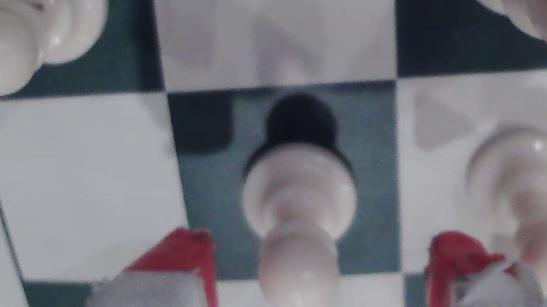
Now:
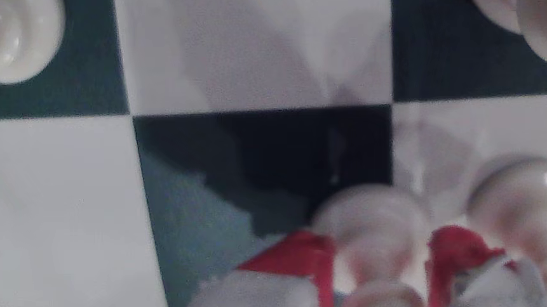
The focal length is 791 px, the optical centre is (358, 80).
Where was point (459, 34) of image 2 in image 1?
[454, 17]
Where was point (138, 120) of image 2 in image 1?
[172, 96]
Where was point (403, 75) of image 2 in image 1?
[406, 54]
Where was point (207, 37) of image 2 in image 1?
[234, 21]
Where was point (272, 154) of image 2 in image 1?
[291, 125]
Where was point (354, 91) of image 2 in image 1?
[363, 68]
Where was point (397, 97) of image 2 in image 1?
[401, 74]
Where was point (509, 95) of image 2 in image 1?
[500, 71]
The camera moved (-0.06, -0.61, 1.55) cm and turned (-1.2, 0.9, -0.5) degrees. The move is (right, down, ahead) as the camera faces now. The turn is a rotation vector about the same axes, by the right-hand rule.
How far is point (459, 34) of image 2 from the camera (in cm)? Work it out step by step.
Same point in image 1: (454, 17)
Lens distortion: small
Corrected for the turn = (454, 17) rotated by (1.2, -0.9, 0.5) degrees = (442, 1)
Disparity in y = 1 − 34 = -33 px
Pixels from centre = 1 − 80 = -79 px
Depth = (focal length × move down − pixels from centre × move ahead) ÷ disparity = (791 × (-0.61) − (-79) × 1.55) ÷ (-33) = (-482.51 − (-122.45)) ÷ (-33) = -360.06 ÷ (-33) = 10.9 cm
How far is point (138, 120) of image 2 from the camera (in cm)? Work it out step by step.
Same point in image 1: (172, 96)
Lens distortion: too large to triangulate
Depth ≈ 11.0 cm
